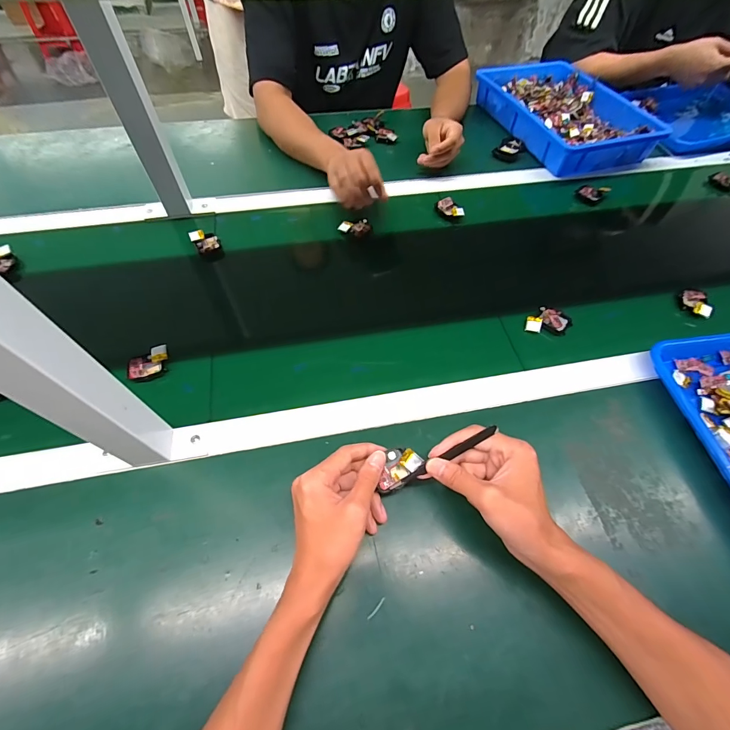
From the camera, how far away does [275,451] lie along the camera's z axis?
1.346ft

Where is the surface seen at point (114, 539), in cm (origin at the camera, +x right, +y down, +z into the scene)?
(-25.1, 17.5, 36.3)

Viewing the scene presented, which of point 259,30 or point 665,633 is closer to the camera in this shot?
point 665,633

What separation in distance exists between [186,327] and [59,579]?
548 mm

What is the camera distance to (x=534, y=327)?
513 mm

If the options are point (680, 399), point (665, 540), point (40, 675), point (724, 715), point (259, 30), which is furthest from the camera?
point (259, 30)

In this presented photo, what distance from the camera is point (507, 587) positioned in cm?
34.9

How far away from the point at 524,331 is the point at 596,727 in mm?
411

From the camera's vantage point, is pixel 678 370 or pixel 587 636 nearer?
pixel 587 636

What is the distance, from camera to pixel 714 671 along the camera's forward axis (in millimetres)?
276

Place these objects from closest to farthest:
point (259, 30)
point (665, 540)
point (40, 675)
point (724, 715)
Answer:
point (724, 715)
point (40, 675)
point (665, 540)
point (259, 30)

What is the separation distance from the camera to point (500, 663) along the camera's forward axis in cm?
32.0

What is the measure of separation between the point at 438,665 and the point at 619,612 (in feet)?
0.514

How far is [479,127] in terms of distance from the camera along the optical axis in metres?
0.810

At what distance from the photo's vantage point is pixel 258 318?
940mm

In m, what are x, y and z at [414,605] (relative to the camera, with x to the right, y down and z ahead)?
(0.047, 0.227, 0.342)

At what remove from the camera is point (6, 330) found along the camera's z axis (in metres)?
0.216

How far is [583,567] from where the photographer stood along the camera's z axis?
0.979 feet

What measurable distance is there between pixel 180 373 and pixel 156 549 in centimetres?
20.9

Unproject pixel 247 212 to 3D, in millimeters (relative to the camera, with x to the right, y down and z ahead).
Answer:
(-199, -259, 615)

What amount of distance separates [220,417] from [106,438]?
124 millimetres

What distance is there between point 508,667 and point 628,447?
27.2cm

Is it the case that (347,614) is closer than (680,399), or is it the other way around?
(347,614)
